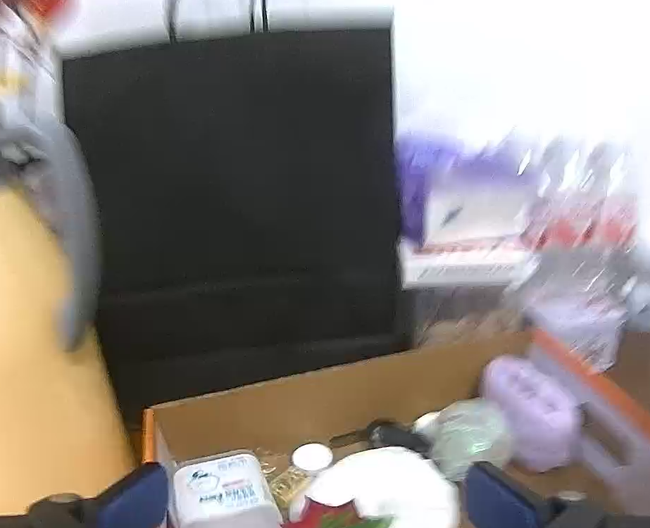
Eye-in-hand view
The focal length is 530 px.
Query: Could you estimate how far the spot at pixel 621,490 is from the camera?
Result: 317 mm
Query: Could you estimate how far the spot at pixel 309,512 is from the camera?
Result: 312 mm
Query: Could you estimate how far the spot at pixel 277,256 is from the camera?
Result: 413 mm
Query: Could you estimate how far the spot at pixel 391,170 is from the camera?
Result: 397 mm
